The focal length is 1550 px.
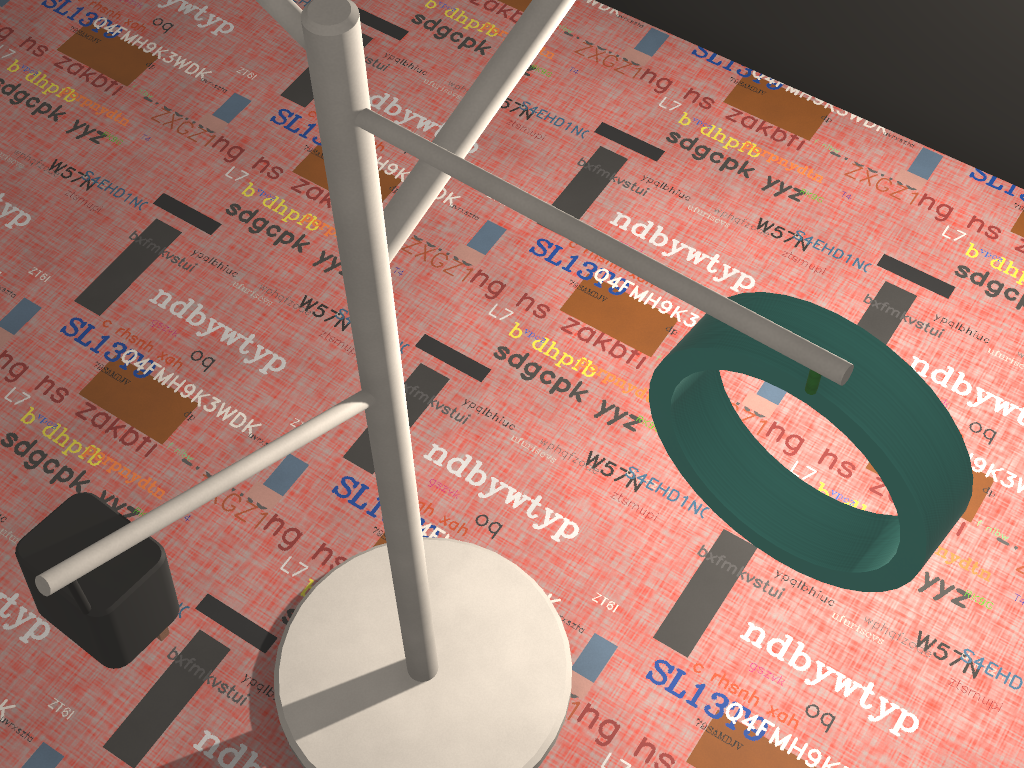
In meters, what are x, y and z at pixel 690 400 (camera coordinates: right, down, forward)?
(0.053, 0.005, 0.458)

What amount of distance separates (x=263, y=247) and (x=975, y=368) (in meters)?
0.437

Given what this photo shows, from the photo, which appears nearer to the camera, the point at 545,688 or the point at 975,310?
the point at 545,688

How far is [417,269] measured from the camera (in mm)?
952

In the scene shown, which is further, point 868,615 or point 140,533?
point 868,615

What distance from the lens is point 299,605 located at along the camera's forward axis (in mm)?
814

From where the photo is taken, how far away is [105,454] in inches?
34.67

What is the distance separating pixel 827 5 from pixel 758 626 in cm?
39.8

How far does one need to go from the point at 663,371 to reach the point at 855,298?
1.733 feet

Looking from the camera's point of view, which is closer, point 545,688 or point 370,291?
point 370,291

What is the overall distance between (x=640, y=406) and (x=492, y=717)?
0.695 feet

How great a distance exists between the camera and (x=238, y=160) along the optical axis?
39.48 inches

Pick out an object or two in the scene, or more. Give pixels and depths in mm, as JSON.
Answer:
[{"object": "charger", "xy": [110, 589], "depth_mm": 491}]

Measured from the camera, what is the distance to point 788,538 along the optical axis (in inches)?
18.25

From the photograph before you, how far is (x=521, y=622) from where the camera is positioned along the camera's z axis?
806mm

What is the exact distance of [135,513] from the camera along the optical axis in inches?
33.83

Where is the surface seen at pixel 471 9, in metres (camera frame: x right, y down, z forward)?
(-0.028, -0.261, 1.078)

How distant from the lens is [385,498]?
632mm
